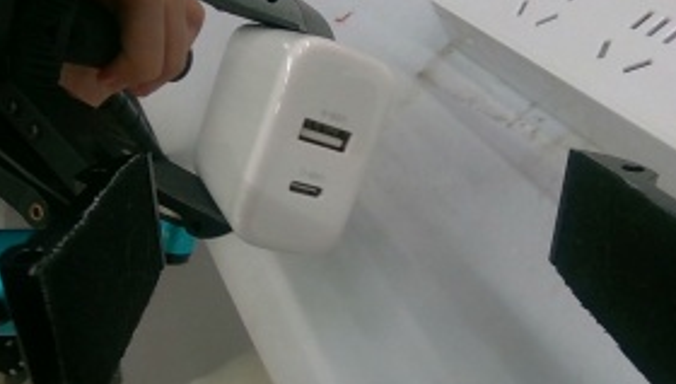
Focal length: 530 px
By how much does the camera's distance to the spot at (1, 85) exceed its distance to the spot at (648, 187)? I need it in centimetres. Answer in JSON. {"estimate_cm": 6.5}
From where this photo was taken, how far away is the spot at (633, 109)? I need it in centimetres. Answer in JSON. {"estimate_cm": 16.0}
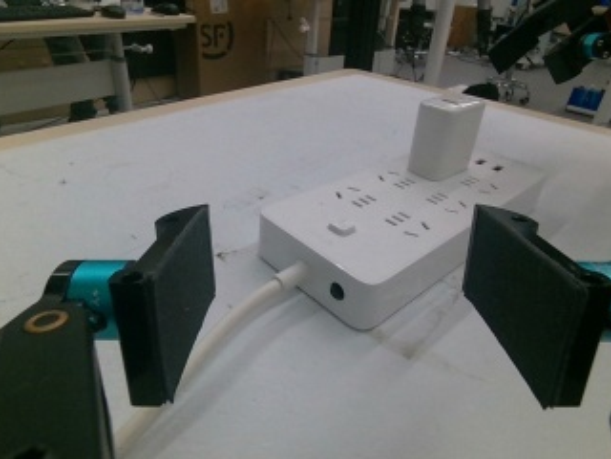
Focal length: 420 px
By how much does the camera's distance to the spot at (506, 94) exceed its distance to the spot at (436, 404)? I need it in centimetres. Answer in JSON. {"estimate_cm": 302.6}
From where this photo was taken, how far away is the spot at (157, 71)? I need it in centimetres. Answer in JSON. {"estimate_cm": 248.4}
